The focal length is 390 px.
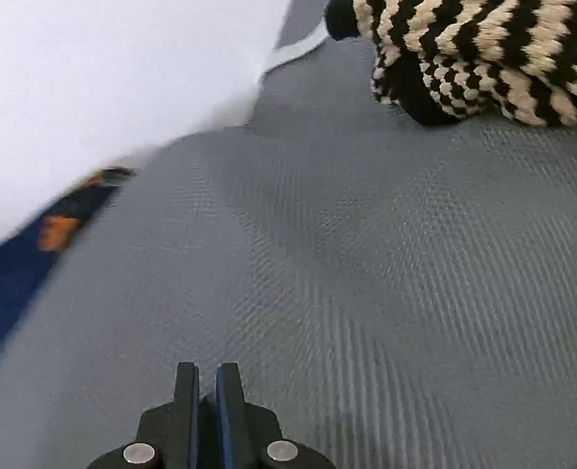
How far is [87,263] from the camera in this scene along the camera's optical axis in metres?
0.406

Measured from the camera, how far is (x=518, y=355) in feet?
0.520

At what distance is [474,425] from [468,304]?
0.231ft

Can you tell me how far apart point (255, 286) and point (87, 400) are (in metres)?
0.168

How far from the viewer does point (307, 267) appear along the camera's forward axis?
0.751 feet

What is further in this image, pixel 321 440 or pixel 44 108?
pixel 44 108

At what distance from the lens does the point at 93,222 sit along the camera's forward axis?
0.467 meters

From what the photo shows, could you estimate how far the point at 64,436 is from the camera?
24.3cm

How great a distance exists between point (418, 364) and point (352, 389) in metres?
0.035

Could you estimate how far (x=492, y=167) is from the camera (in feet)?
0.795

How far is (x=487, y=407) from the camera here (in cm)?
14.3

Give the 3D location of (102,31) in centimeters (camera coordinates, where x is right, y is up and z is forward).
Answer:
(-22.7, 27.5, 42.6)

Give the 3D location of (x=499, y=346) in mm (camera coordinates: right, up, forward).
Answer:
(106, -50, 167)

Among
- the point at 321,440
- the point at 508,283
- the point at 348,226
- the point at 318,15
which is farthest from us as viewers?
the point at 318,15

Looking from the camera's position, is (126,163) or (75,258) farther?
(126,163)

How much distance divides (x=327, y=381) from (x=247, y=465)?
0.104 metres

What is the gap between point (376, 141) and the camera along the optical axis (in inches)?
13.79

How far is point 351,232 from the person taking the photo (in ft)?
0.883

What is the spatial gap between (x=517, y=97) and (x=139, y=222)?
353mm

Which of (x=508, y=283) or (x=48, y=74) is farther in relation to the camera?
(x=48, y=74)

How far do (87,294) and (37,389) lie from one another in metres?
0.116

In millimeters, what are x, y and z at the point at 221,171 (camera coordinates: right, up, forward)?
(-60, 58, 354)

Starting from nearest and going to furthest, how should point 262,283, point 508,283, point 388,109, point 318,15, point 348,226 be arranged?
point 508,283 < point 262,283 < point 348,226 < point 388,109 < point 318,15
